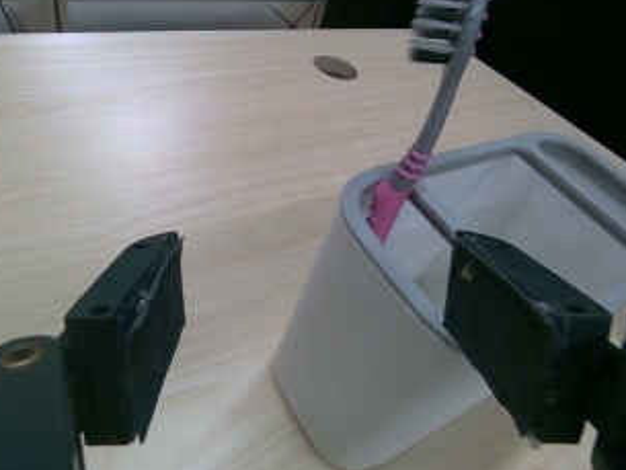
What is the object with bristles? It is a toothbrush.
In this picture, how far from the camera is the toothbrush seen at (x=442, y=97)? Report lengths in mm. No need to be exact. 137
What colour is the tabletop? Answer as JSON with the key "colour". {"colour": "beige"}
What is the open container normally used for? It is normally used for holding small items upright.
